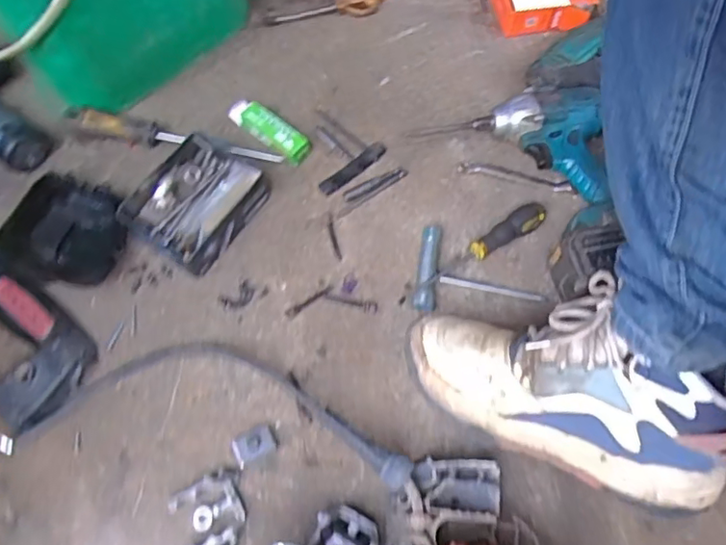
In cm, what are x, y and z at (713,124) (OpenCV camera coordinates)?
(22.7, -9.6, 38.0)

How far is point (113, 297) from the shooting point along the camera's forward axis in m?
0.60

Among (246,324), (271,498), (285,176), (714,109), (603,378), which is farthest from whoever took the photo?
(285,176)

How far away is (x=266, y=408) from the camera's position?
56.1 cm

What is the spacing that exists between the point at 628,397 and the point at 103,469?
45.9 centimetres

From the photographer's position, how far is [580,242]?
552 mm

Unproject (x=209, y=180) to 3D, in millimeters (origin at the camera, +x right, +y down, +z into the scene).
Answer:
(-162, -97, 617)

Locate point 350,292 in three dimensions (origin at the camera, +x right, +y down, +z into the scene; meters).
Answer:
(-0.014, 0.021, 0.609)

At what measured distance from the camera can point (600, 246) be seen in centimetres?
55.0

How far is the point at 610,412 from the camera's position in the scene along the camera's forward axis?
45.9 cm

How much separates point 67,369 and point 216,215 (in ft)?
0.66

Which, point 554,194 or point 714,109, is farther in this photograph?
point 554,194

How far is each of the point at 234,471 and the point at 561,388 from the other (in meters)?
0.30

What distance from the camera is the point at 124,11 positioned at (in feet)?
1.90

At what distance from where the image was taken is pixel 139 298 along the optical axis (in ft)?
1.95

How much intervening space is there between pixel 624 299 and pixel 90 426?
18.93 inches

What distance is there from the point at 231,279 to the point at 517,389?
30.9 cm

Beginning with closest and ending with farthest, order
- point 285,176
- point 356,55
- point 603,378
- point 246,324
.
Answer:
point 603,378
point 246,324
point 285,176
point 356,55

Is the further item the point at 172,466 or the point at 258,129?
the point at 258,129

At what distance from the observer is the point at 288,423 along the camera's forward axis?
1.820ft

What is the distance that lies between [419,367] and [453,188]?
0.805 feet

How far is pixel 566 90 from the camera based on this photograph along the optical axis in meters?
0.66
